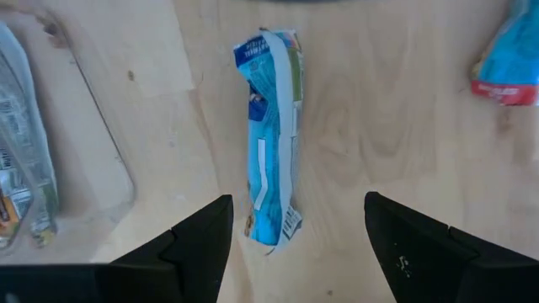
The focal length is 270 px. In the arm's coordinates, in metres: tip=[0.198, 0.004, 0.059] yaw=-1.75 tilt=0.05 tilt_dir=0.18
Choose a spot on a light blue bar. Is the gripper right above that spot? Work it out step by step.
Light blue bar: at (271, 182)
Spot straight below the gripper: (291, 163)
Error right in the picture: about -0.011 m
Error up in the picture: about -0.011 m
Picture right, in the arm's axes = (cos(yaw), sin(yaw)) = (cos(-1.75), sin(-1.75)) = (-0.178, -0.984)
Picture up, in the arm's axes = (-sin(yaw), cos(yaw)) = (0.984, -0.178)
Move = error right * picture right + error up * picture up = -0.011 * (-0.178, -0.984) + (-0.011) * (0.984, -0.178) = (-0.009, 0.013) m
Target = tip + move = (0.198, 0.004) + (-0.009, 0.013) = (0.189, 0.017) m
Distance to move = sqrt((-0.009)^2 + 0.013^2) = 0.016 m
Lined up (within 0.02 m)? 0.016 < 0.02, so yes
